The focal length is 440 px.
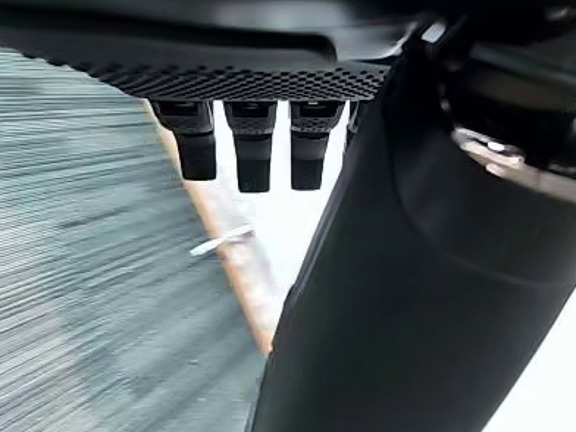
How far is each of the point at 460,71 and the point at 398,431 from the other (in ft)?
0.173

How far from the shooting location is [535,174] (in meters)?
0.054

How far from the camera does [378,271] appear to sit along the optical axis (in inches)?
2.49

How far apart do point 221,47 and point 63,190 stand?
2.377 ft

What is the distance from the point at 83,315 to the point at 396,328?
2.262 ft

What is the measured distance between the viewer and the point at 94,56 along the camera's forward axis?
0.202 ft

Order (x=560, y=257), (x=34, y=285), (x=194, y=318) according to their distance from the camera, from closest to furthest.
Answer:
(x=560, y=257) < (x=34, y=285) < (x=194, y=318)

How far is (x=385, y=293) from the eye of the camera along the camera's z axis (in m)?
0.063

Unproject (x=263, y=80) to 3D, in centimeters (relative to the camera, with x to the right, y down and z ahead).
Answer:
(-0.4, -2.5, 8.0)

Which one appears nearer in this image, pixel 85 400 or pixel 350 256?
pixel 350 256

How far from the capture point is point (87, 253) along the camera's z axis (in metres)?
0.694

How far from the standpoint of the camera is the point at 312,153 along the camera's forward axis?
165mm

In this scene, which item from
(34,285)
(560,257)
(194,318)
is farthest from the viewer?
(194,318)

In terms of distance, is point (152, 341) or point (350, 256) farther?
point (152, 341)

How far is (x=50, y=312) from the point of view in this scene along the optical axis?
0.629m

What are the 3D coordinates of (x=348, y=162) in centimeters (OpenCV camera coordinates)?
(0.9, -0.8, 6.6)

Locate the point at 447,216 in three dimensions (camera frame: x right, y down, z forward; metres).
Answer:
(0.020, 0.000, 0.057)

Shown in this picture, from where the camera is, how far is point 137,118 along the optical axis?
2.800ft

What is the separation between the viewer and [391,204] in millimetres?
60

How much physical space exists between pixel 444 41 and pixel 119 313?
731 mm

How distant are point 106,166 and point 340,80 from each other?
2.506 feet

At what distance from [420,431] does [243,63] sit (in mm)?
62

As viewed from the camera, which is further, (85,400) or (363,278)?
(85,400)
